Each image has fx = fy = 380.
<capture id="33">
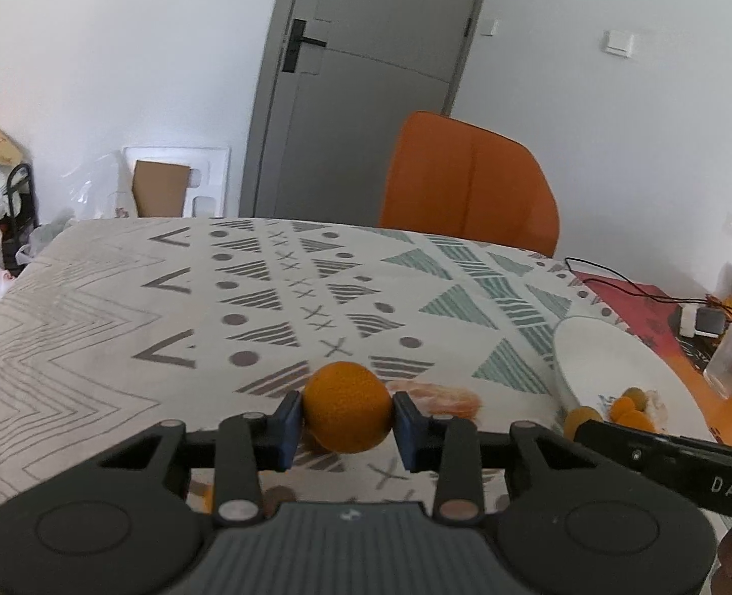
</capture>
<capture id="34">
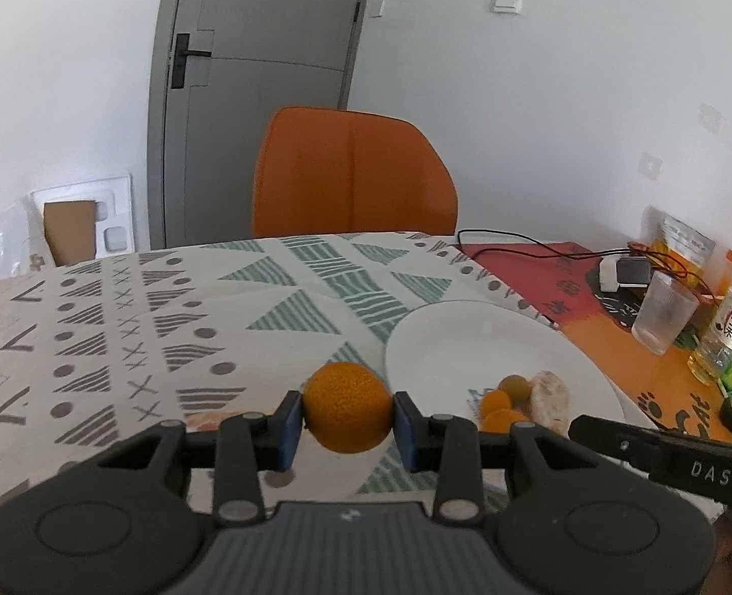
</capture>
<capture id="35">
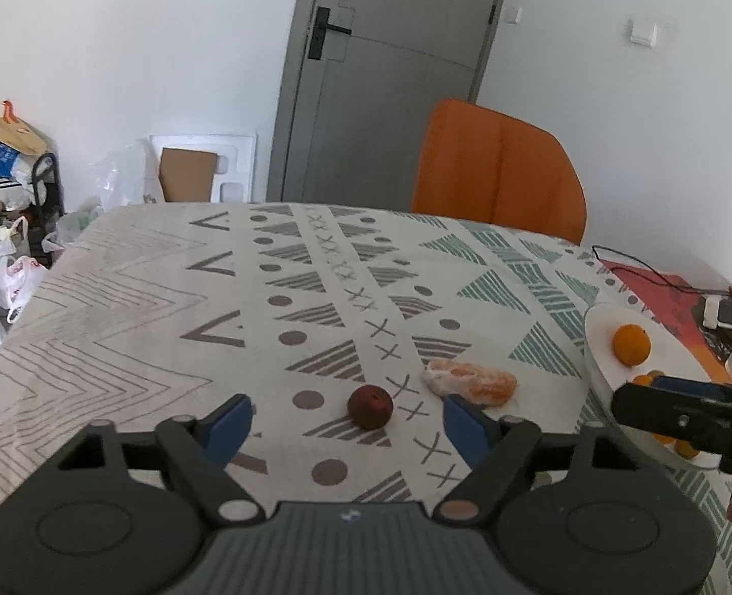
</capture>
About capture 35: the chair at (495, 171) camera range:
760 mm.
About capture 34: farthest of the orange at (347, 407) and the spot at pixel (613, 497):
The orange at (347, 407).
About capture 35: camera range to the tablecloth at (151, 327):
226 mm.
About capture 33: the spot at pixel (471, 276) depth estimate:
420 mm.
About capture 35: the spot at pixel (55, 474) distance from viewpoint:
53 mm.
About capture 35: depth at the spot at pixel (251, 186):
1525 mm.
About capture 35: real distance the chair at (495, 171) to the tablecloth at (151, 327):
748 mm.
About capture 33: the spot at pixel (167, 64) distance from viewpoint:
1115 mm.
